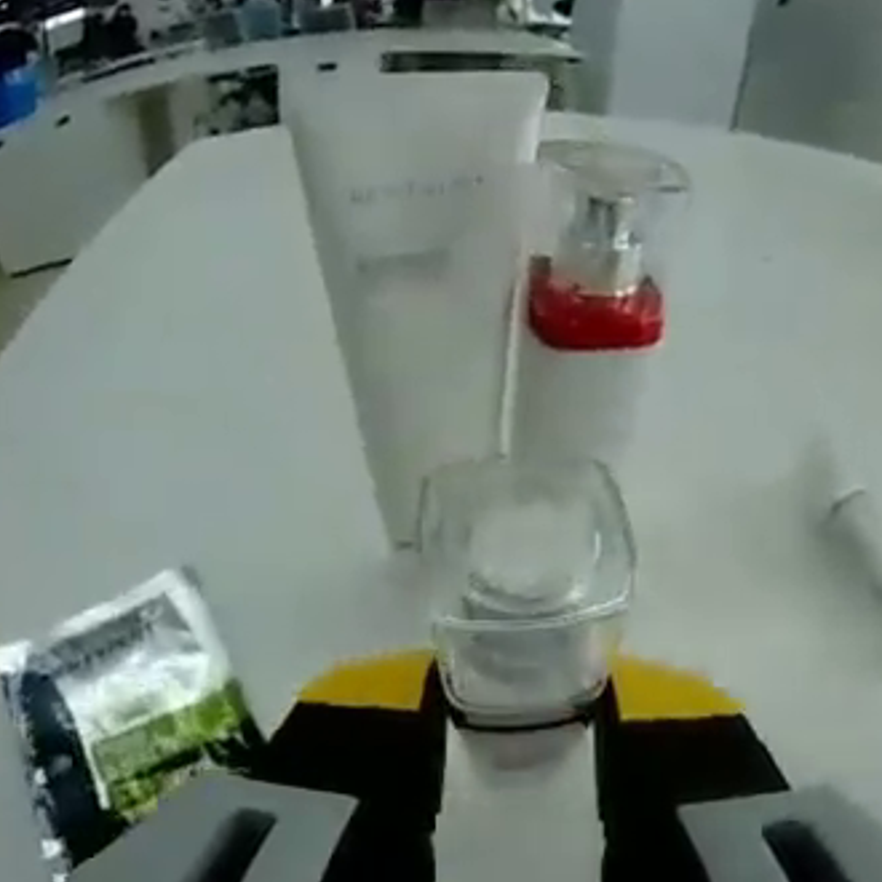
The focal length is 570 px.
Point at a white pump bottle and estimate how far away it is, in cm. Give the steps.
Position in the image: (592, 324)
Endpoints: (524, 295), (667, 312)
Size in the image = sqrt((667 - 524)^2 + (312 - 295)^2) = 144 px
Real size ≈ 4.0 cm
Depth = focal length * real size / size in the image = 570 * 4.0 / 144 = 15.8 cm
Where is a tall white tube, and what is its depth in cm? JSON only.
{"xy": [420, 279], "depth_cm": 13.4}
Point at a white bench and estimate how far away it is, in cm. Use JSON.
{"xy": [180, 399], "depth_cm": 29.3}
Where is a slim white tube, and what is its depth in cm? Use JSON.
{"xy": [880, 551], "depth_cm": 24.3}
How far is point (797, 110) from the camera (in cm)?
257.4
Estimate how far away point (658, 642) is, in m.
0.208
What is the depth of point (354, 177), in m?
0.115
